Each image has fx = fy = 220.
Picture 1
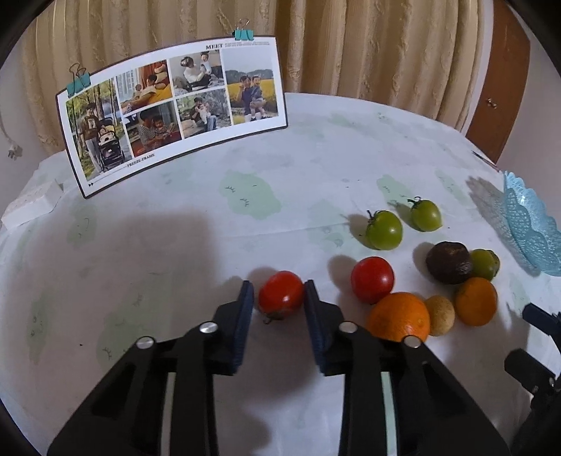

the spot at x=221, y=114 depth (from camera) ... 23cm.
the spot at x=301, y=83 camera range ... 61cm.
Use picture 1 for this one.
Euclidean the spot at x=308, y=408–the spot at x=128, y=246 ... 17cm.
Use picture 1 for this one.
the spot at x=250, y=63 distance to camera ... 21cm.
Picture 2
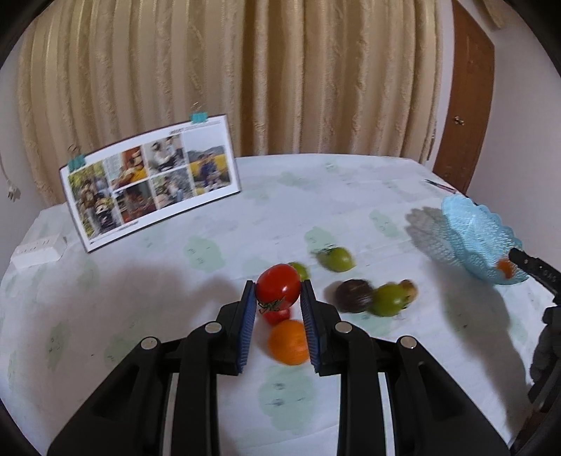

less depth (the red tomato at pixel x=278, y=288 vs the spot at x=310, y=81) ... The red tomato at pixel x=278, y=288.
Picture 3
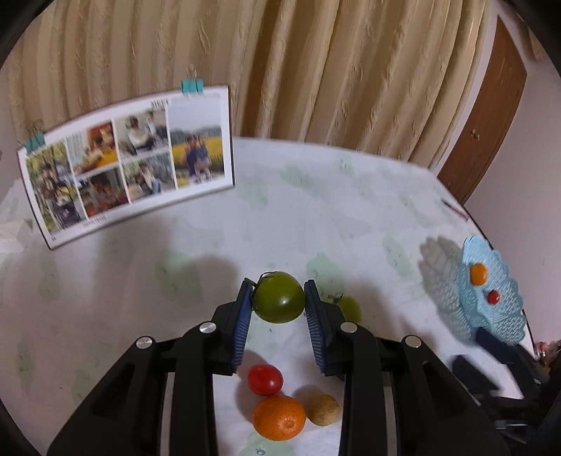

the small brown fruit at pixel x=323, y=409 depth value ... 12cm.
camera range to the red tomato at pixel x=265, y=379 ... 13cm.
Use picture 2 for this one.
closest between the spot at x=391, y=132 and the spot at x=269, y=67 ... The spot at x=269, y=67.
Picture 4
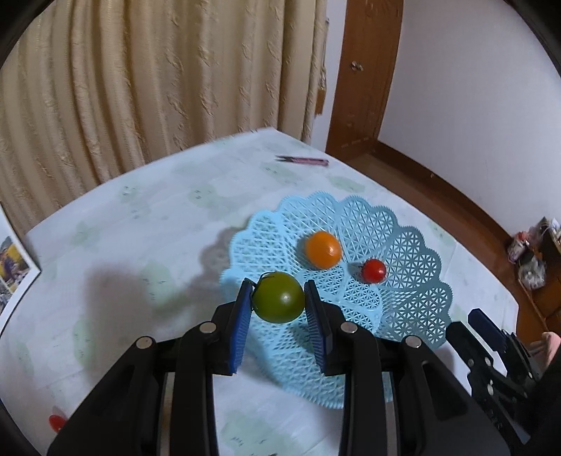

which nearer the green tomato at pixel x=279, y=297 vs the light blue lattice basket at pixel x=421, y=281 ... The green tomato.
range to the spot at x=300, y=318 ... 18cm.
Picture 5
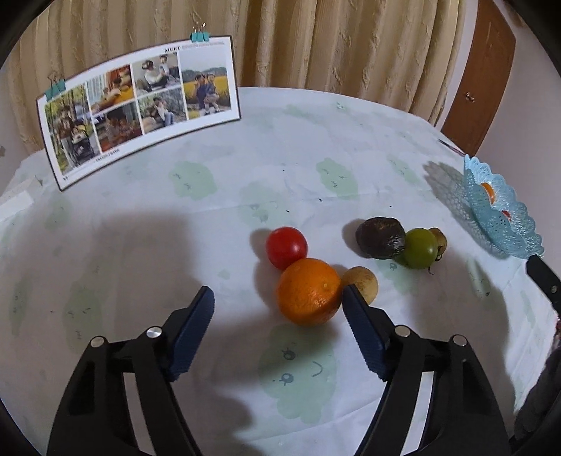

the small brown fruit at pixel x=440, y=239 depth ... 15cm.
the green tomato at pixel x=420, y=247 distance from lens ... 14cm.
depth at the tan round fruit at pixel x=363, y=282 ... 12cm.
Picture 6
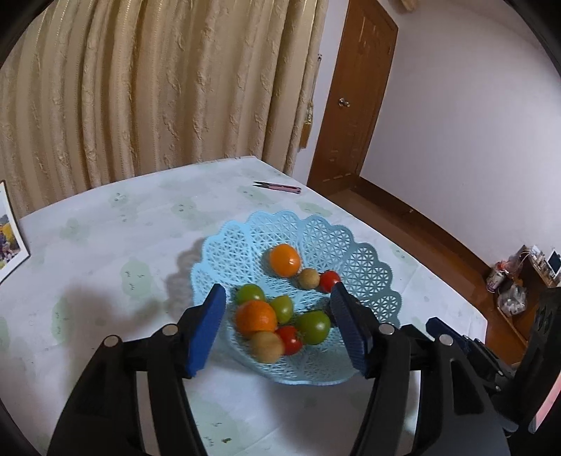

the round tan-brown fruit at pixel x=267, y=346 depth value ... 15cm.
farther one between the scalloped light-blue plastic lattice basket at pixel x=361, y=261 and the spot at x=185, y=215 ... The spot at x=185, y=215.
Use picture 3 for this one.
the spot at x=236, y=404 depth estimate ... 13cm.
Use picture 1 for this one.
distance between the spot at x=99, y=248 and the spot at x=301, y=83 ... 75cm.
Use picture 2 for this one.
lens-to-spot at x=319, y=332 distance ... 7cm.
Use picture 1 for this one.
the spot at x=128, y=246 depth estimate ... 14cm.
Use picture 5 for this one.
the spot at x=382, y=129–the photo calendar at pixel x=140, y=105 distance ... 41cm.
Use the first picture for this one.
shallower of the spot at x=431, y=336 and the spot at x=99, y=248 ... The spot at x=431, y=336.
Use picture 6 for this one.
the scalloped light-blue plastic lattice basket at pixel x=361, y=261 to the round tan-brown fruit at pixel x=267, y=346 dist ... 16cm.
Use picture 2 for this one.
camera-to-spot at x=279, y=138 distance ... 77cm.
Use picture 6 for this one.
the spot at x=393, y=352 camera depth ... 6cm.
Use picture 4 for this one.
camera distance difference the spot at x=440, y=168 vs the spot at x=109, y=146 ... 121cm.
